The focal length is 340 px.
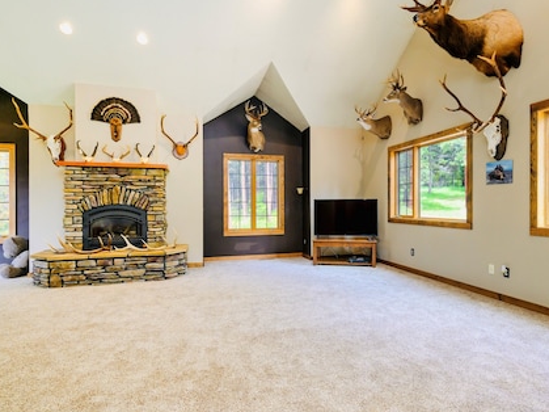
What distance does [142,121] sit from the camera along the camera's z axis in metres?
6.18

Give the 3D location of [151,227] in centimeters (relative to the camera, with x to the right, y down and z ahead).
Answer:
(-210, 38, 612)

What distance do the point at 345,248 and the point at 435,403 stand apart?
5171 millimetres

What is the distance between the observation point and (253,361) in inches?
103

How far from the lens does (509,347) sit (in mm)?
2685

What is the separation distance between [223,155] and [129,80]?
2.18 m

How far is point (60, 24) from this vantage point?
5320 millimetres

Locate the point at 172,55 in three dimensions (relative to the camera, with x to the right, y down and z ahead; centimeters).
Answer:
(-165, -246, 582)

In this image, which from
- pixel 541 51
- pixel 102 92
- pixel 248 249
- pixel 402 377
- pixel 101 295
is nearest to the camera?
pixel 402 377

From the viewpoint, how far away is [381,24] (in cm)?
559

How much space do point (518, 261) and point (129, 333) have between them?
13.9 ft

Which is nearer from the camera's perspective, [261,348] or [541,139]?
[261,348]

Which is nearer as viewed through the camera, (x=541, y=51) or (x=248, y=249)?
(x=541, y=51)

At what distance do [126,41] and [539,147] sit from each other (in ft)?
19.3

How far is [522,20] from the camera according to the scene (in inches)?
143

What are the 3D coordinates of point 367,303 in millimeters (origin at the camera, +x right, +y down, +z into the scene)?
(1126, 1170, 3993)

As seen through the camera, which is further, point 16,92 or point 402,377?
point 16,92

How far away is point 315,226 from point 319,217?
20 centimetres

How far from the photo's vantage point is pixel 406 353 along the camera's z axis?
264 centimetres

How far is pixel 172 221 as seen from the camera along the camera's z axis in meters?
6.46

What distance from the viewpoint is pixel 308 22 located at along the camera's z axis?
554 cm

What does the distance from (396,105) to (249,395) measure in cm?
562

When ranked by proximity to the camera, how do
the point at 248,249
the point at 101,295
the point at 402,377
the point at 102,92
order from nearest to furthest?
the point at 402,377
the point at 101,295
the point at 102,92
the point at 248,249
